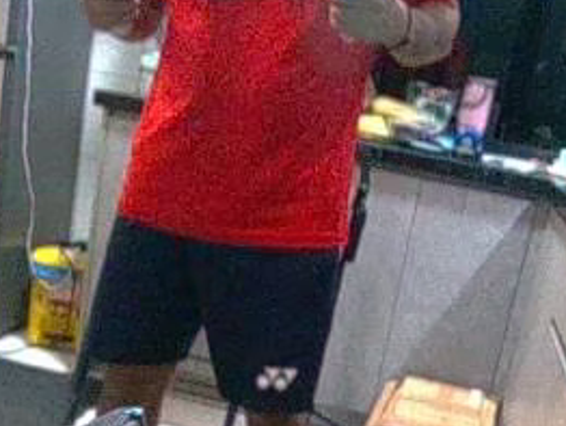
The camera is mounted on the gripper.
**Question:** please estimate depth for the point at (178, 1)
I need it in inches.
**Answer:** Approximately 49.7 inches

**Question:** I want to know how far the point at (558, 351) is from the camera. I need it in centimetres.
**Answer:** Approximately 148.1 centimetres

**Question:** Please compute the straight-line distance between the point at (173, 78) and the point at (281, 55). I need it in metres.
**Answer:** Approximately 0.164 metres

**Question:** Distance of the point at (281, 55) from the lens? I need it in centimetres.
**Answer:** Approximately 120.3 centimetres

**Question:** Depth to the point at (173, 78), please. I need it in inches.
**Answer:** Approximately 49.7 inches

